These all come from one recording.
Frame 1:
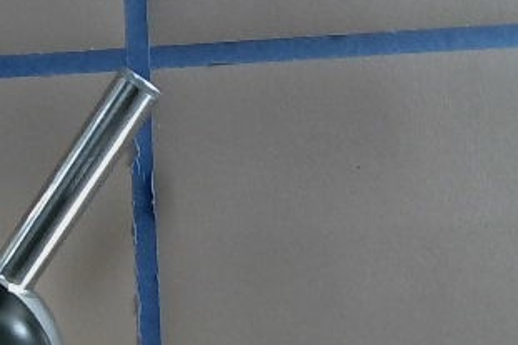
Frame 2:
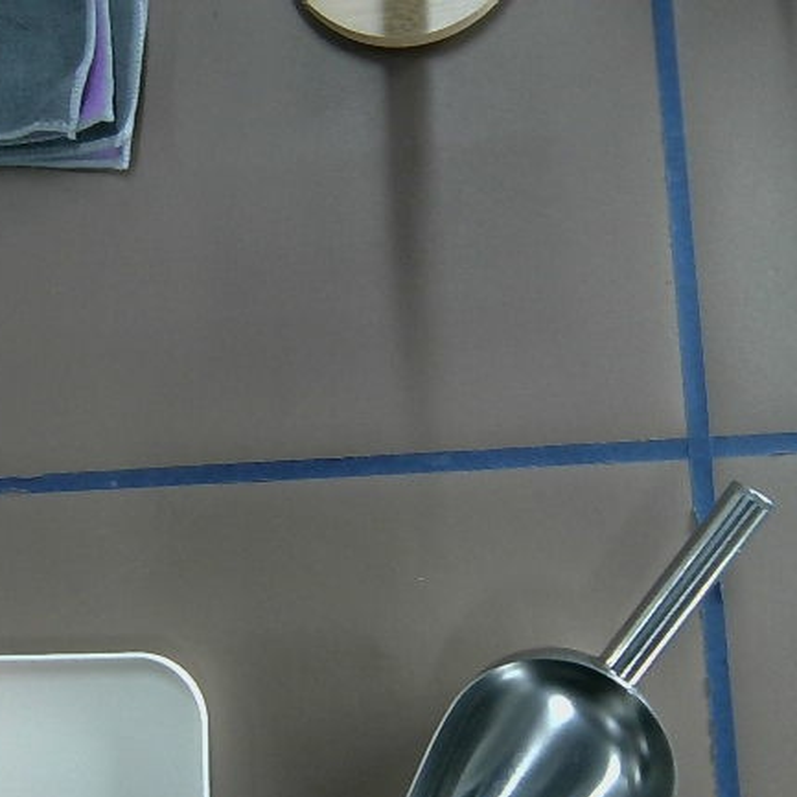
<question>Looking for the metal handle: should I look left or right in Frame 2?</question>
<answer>right</answer>
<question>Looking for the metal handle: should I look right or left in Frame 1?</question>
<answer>left</answer>
